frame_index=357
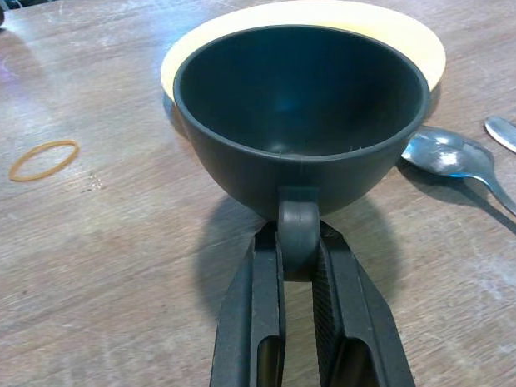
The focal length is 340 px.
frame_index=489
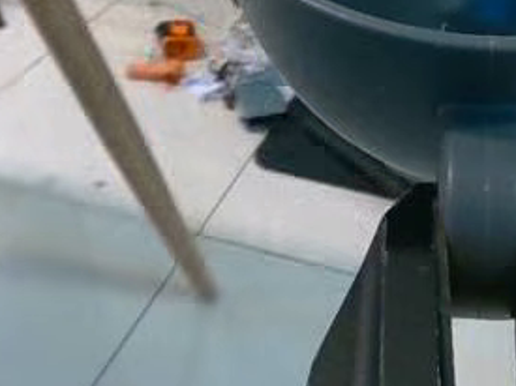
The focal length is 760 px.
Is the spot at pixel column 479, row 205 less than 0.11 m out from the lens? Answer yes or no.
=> Yes.
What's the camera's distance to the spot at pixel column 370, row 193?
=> Approx. 1.20 m.
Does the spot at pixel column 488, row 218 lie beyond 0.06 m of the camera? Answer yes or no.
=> Yes.
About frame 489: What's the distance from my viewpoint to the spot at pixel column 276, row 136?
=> Approx. 1.34 m.
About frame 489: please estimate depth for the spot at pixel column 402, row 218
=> Approx. 0.09 m.
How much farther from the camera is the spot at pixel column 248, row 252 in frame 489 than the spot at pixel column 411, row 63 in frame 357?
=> 1.00 m.
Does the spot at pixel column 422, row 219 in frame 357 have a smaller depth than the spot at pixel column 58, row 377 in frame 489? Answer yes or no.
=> Yes.
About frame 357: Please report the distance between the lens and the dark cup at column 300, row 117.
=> Approx. 0.17 m.
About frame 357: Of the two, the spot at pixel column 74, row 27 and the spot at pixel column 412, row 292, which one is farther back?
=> The spot at pixel column 74, row 27.
